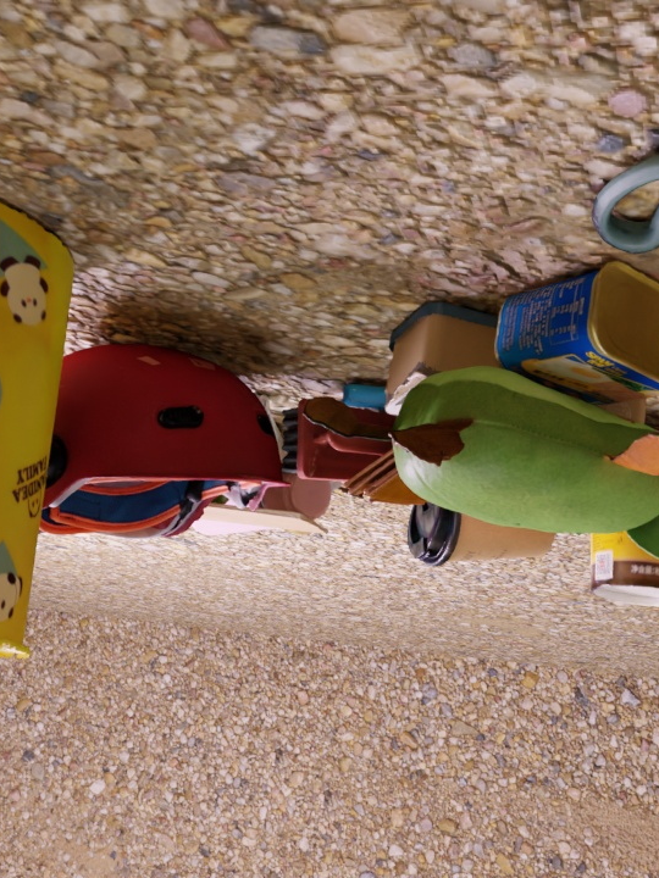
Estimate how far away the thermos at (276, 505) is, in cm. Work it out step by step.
Edge pixels: (207, 508), (329, 506)
Real size across the line of sight: about 13.2 cm
Size in the image = sqrt((329 - 207)^2 + (508 - 506)^2) = 122 px
Focal length: about 1120 px
Distance = focal length * real size / size in the image = 1120 * 13.2 / 122 = 121.2 cm
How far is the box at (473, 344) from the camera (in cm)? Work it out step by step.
Edge pixels: (385, 378), (646, 404)
Real size across the line of sight: about 17.7 cm
Size in the image = sqrt((646 - 385)^2 + (404 - 378)^2) = 262 px
Distance = focal length * real size / size in the image = 1120 * 17.7 / 262 = 75.7 cm
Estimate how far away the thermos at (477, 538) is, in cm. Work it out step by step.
Edge pixels: (409, 515), (550, 549)
Real size across the line of sight: about 14.5 cm
Size in the image = sqrt((550 - 409)^2 + (549 - 515)^2) = 145 px
Distance = focal length * real size / size in the image = 1120 * 14.5 / 145 = 112.0 cm
